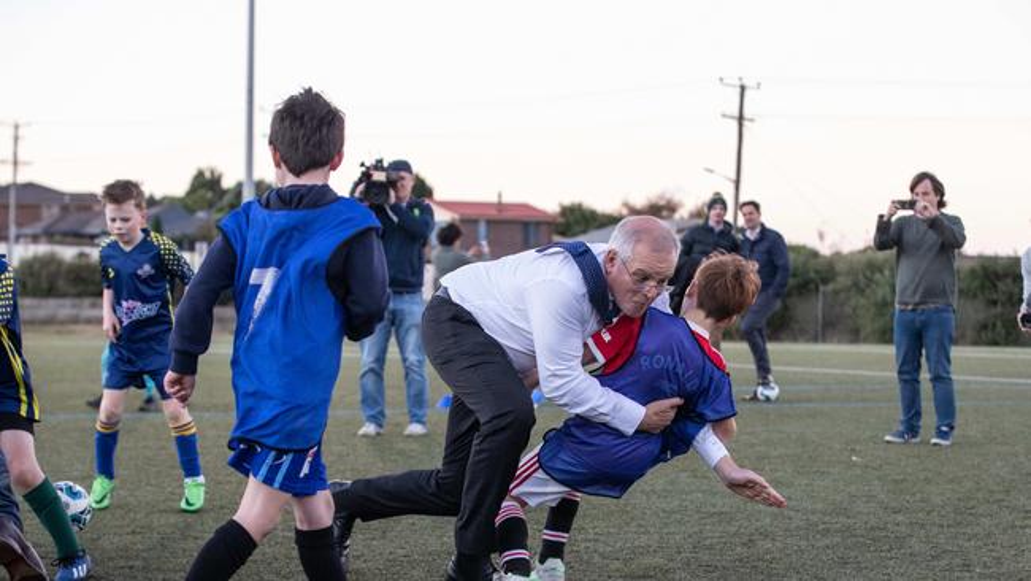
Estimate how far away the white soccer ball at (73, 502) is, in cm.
545.3
